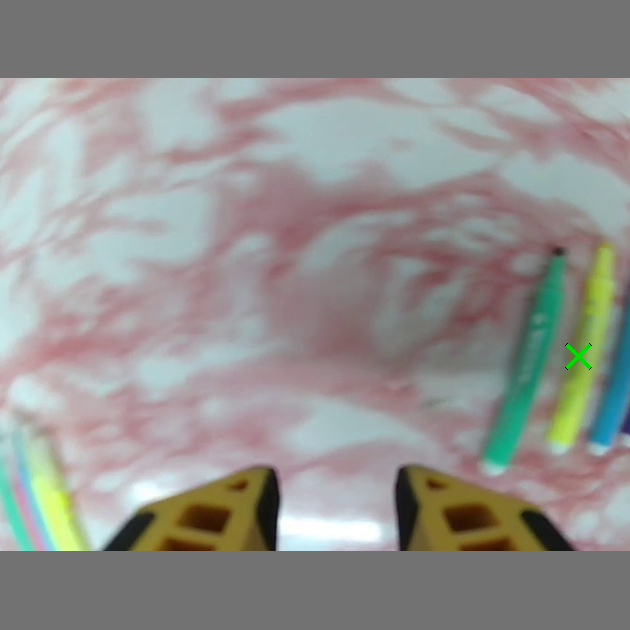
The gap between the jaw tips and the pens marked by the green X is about 15.2 centimeters.
